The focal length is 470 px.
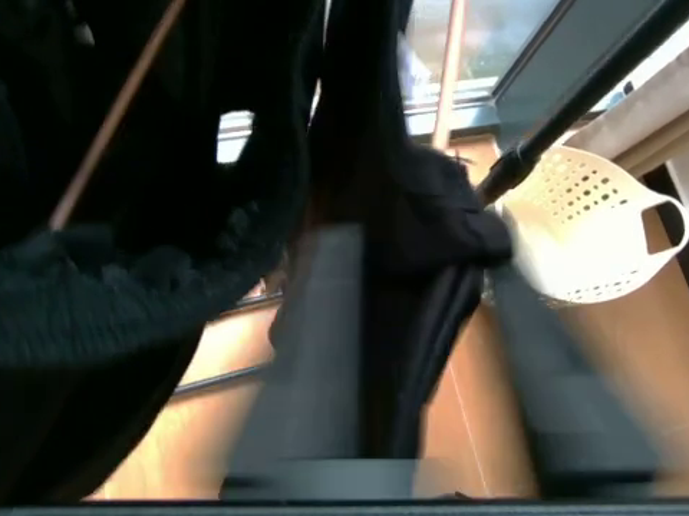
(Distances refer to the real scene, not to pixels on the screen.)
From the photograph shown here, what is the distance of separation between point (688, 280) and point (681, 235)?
1.172ft

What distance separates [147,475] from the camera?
1073mm

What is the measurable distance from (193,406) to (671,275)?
141.2 centimetres

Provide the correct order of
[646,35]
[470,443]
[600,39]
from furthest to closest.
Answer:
1. [470,443]
2. [600,39]
3. [646,35]

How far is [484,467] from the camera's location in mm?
1157

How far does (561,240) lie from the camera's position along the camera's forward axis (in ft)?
4.110

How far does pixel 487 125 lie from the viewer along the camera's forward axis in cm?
136.5

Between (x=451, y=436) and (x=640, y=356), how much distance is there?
0.610 metres

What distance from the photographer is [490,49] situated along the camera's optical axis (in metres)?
1.176

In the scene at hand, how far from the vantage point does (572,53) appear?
101.3 cm

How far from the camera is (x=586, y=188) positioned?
1133 mm

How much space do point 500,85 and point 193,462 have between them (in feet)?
4.199

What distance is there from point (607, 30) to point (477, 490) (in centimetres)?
108.5

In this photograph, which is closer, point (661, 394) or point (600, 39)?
point (600, 39)

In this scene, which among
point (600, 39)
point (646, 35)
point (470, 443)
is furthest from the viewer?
point (470, 443)

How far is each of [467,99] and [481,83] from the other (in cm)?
6.9

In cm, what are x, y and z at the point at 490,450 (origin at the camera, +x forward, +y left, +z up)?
(116.8, -37.4, -49.6)

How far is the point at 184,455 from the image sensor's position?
1.092 meters

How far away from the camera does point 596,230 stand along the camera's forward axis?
3.800 feet

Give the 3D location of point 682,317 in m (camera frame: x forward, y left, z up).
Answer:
(1.321, -1.015, -0.179)

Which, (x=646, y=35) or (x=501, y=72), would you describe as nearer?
(x=646, y=35)

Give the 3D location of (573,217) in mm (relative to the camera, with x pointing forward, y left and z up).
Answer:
(1205, -613, 111)
